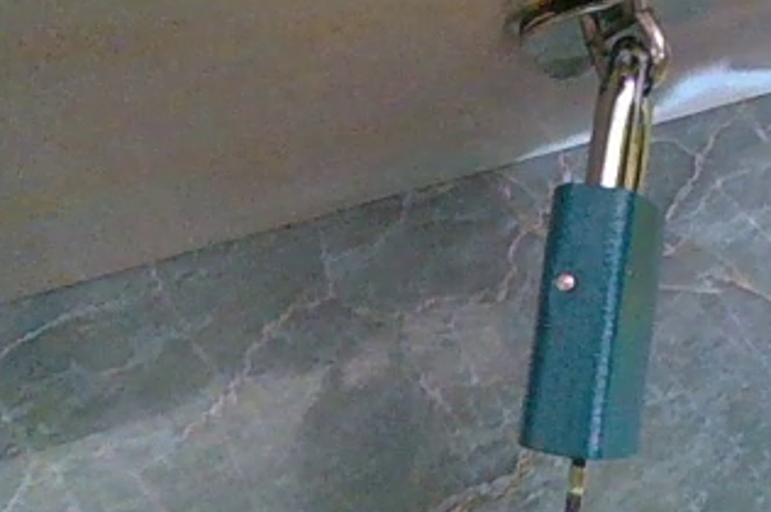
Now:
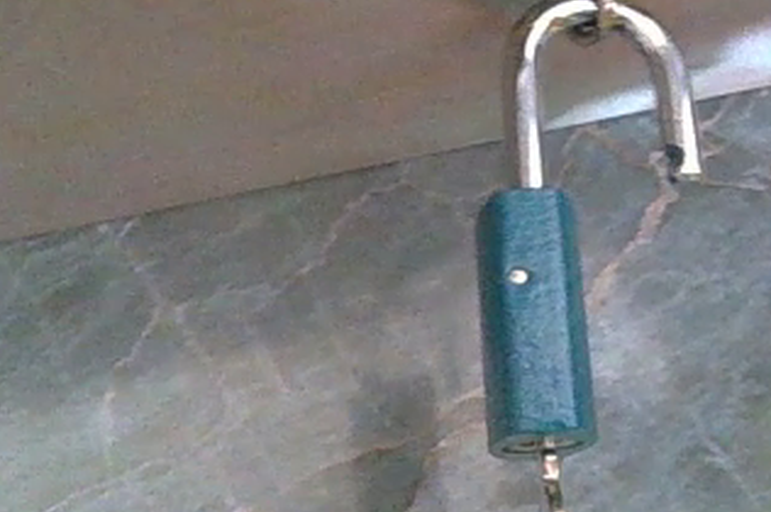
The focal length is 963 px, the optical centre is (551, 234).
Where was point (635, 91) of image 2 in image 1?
hidden
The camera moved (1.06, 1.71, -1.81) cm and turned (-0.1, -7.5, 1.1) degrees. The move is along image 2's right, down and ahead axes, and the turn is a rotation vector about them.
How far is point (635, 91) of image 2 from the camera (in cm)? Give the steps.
In image 1: hidden, so can't triangulate
Depth: about 16.2 cm
